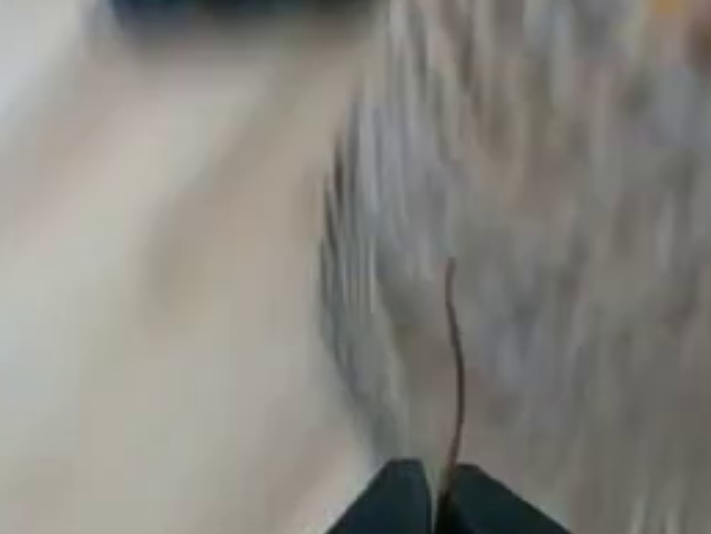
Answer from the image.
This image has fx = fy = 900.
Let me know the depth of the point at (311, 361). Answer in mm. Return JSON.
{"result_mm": 386}
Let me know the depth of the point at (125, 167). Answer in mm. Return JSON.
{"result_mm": 441}
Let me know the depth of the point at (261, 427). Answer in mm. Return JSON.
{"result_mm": 375}
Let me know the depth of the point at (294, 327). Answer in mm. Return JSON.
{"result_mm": 393}
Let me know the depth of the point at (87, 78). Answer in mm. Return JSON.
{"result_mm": 464}
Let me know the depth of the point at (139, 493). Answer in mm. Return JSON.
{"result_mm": 363}
